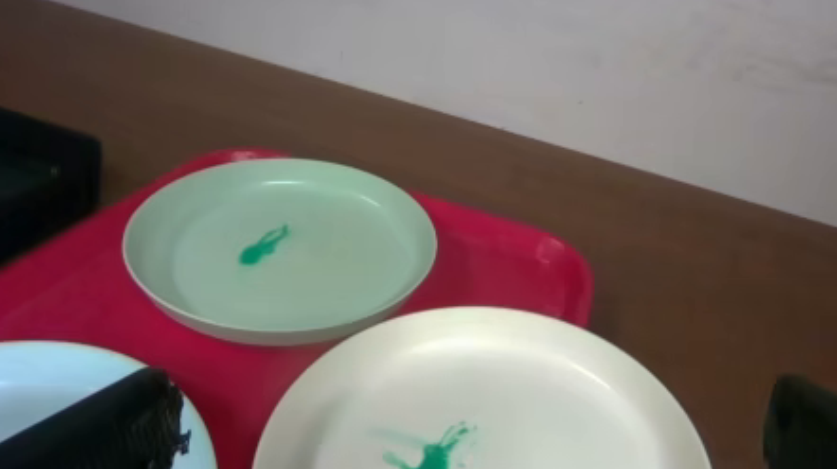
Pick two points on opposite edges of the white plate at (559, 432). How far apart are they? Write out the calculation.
True size ≈ 19.4 cm
Edge pixels: (273, 414), (684, 414)
Size in pixels = 684 - 273 = 411 px
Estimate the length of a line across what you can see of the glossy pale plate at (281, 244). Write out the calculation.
True size ≈ 18.5 cm
Edge pixels: (124, 251), (434, 251)
Size in pixels = 434 - 124 = 310 px
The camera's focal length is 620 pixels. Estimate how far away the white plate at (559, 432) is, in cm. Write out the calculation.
Distance = focal length × true size / size in pixels = 620 × 19.4 / 411 = 29.3 cm
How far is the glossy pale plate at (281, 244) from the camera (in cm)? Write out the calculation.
Distance = focal length × true size / size in pixels = 620 × 18.5 / 310 = 37.0 cm
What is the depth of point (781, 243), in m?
0.535
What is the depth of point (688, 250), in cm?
49.5
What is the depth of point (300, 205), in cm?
44.5
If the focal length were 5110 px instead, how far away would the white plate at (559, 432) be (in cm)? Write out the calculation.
Distance = focal length × true size / size in pixels = 5110 × 19.4 / 411 = 241.2 cm
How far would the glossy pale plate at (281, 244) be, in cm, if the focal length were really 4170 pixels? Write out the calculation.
Distance = focal length × true size / size in pixels = 4170 × 18.5 / 310 = 248.9 cm
